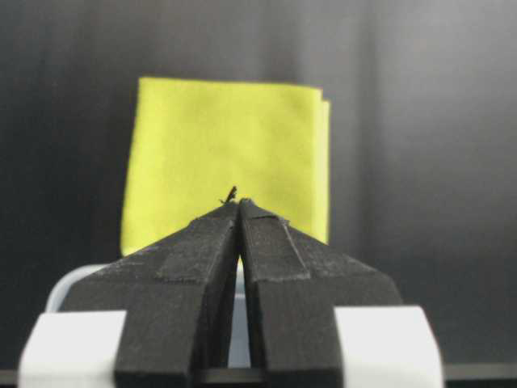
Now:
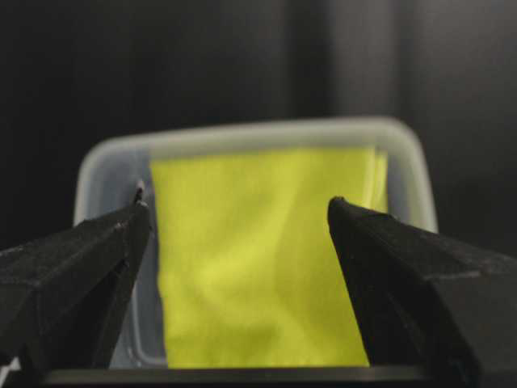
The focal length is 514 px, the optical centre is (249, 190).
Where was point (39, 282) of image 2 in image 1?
on the gripper
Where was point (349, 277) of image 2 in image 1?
on the gripper
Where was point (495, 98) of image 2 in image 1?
[455, 227]
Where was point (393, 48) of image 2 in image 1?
[361, 171]
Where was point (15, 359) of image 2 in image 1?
on the gripper
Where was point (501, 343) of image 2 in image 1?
on the gripper
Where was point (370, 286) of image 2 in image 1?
on the gripper
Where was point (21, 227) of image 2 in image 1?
out of view
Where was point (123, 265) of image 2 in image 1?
on the gripper
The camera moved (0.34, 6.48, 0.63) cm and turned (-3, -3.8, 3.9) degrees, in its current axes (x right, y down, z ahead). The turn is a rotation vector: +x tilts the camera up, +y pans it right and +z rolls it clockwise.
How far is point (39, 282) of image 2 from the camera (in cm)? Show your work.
Same point in image 1: it moves with the camera, so can't triangulate
Depth: about 9.4 cm
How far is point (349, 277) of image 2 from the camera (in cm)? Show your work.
Same point in image 1: it moves with the camera, so can't triangulate
Depth: about 14.5 cm
